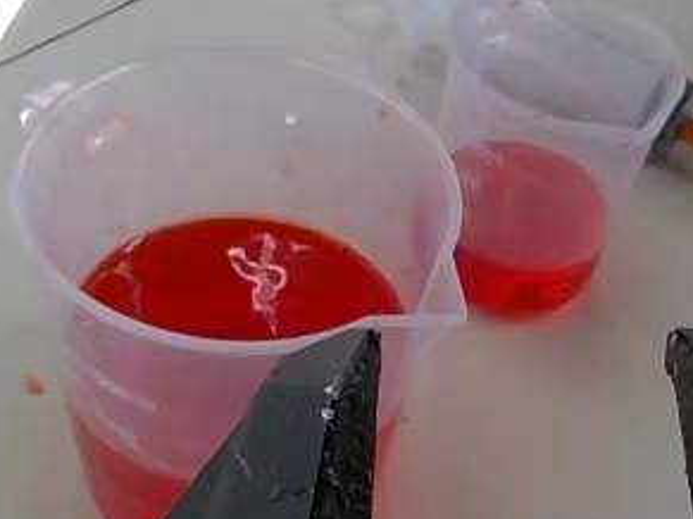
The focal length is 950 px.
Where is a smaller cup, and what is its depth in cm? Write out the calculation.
Position in the image: (563, 86)
Edges: (445, 106), (624, 193)
Size in the image = sqrt((624 - 445)^2 + (193 - 106)^2) = 199 px
Physical size: about 6.6 cm
Depth = focal length * physical size / size in the image = 950 * 6.6 / 199 = 31.5 cm
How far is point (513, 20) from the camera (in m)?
0.33
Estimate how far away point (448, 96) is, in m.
0.32
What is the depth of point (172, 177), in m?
0.25
